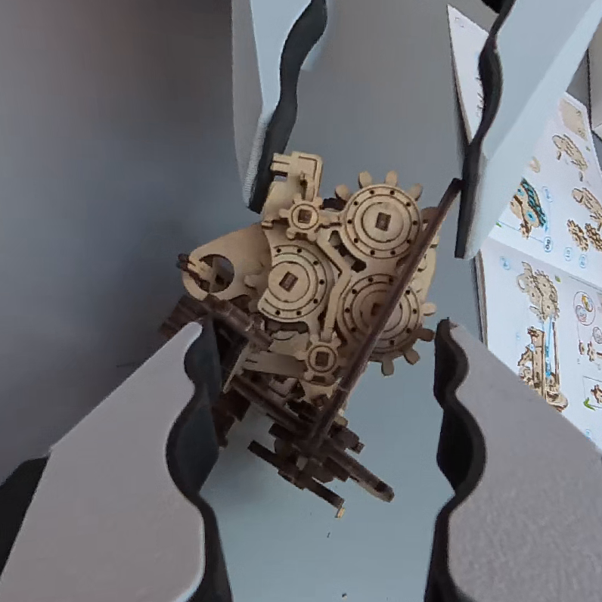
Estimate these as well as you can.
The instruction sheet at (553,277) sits 13.1 inches from the camera.
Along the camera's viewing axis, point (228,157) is 9.3 inches out.
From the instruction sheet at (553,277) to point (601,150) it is 6.3 inches.
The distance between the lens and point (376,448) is 8.8 inches.
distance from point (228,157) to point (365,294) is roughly 4.5 inches
